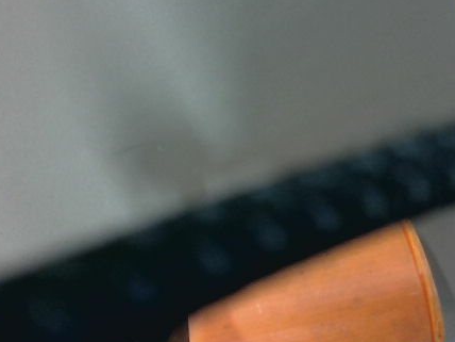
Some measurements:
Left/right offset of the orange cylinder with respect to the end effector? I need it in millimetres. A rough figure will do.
right by 6
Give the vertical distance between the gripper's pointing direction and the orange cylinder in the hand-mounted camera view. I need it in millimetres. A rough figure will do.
up by 4
